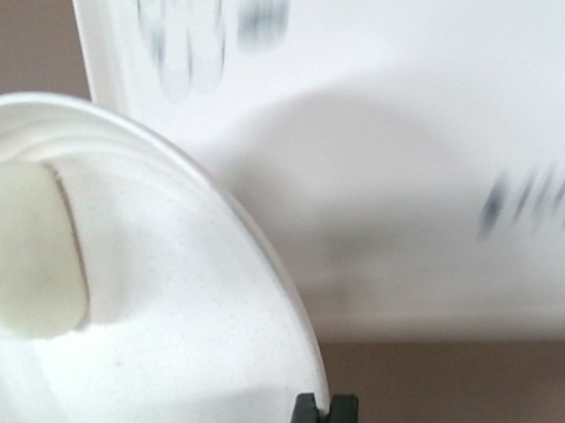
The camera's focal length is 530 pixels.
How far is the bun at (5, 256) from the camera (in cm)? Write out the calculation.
Actual size ≈ 6.1 cm
Edge pixels: (5, 162), (5, 337)
Apparent size = 337 − 162 = 175 px
Depth = focal length × actual size ÷ apparent size = 530 × 6.1 ÷ 175 = 18.5 cm
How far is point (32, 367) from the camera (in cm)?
21.7
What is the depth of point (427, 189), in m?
0.215
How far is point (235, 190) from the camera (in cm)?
25.2
